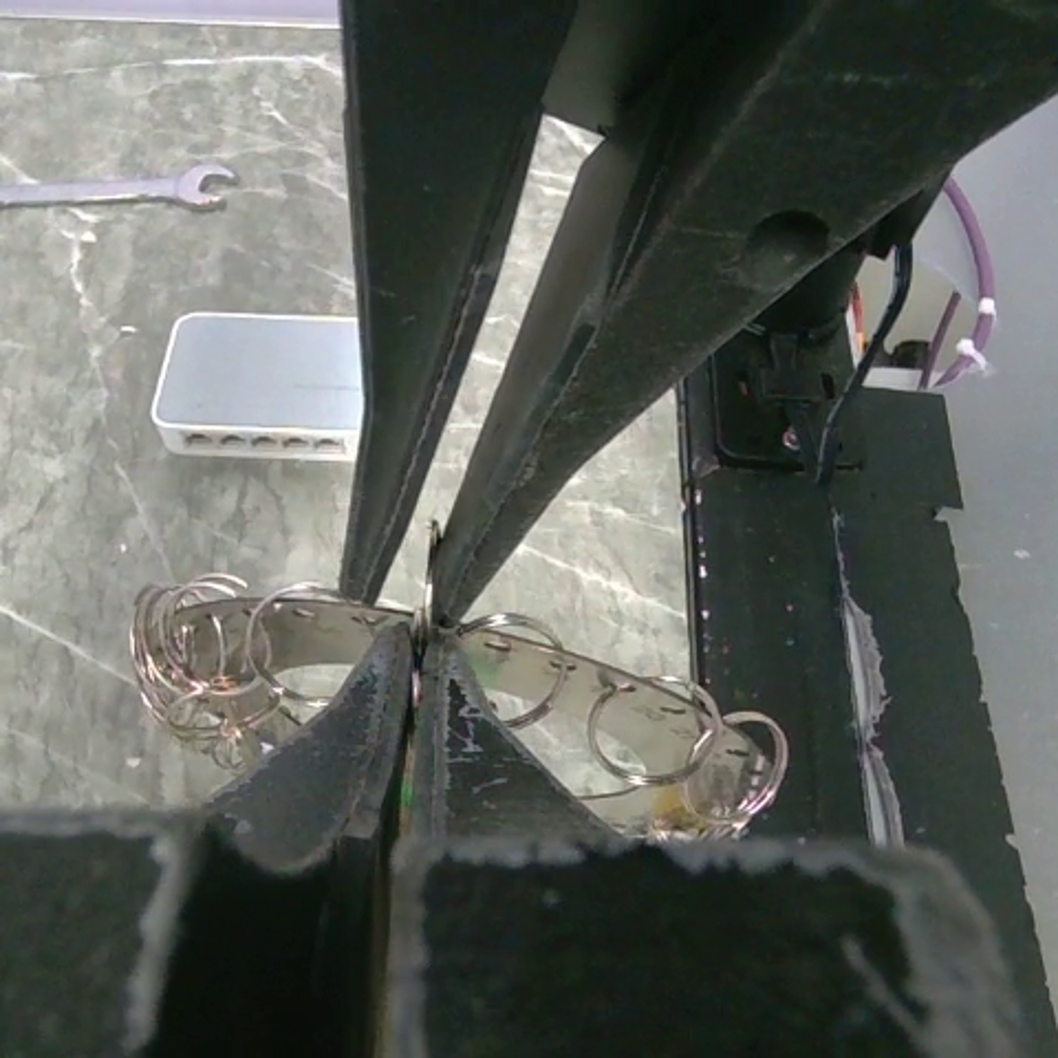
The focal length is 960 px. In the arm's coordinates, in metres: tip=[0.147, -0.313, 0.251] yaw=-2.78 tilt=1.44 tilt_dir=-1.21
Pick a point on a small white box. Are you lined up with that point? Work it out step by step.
Small white box: at (263, 373)
Where the gripper would land if lowered straight down: (459, 918)
Error right in the image ≈ -0.094 m
Error up in the image ≈ 0.235 m
Image right, in the arm's axes = (cos(yaw), sin(yaw)) = (cos(-2.78), sin(-2.78)) = (-0.935, -0.354)
Image up, in the arm's axes = (-sin(yaw), cos(yaw)) = (0.354, -0.935)
Move = error right × image right + error up × image up = -0.094 × (-0.935, -0.354) + 0.235 × (0.354, -0.935) = (0.171, -0.186) m
New position = tip + move = (0.147, -0.313) + (0.171, -0.186) = (0.318, -0.499) m
Length of the move = √(0.171² + (-0.186)²) = 0.253 m
Lined up (within 0.02 m)? 0.253 ≥ 0.02, so no
